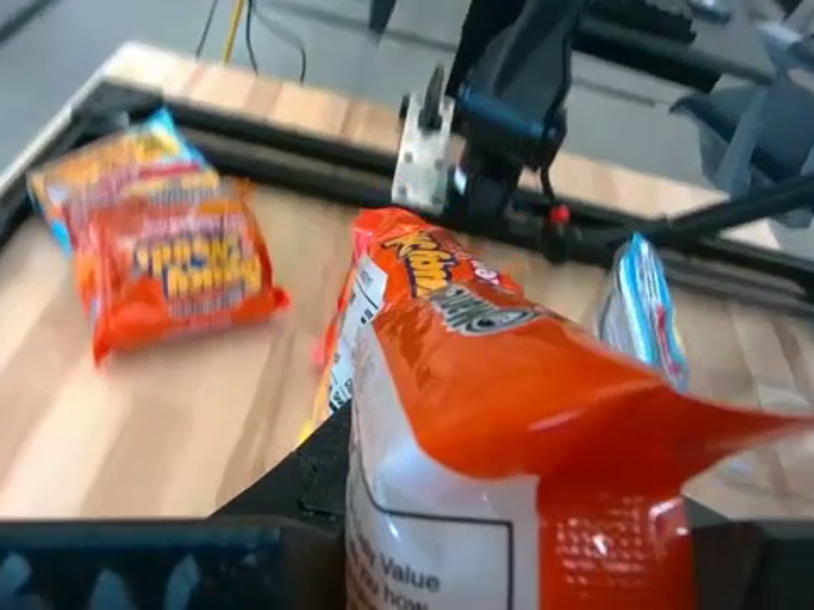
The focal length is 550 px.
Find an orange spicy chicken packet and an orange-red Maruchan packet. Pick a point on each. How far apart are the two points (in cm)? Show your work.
Orange spicy chicken packet: at (409, 260), depth: about 11.7 cm
Orange-red Maruchan packet: at (172, 265), depth: about 38.2 cm
Difference in the image plane: about 15.4 cm
Depth difference = 38.2 - 11.7 = 26.5 cm
Straight-line distance = sqrt(difference in the image plane^2 + depth difference^2) = sqrt(15.4^2 + 26.5^2) = 30.6 cm
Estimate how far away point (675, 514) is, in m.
0.056
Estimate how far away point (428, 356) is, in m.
0.071
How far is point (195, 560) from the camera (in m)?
0.036
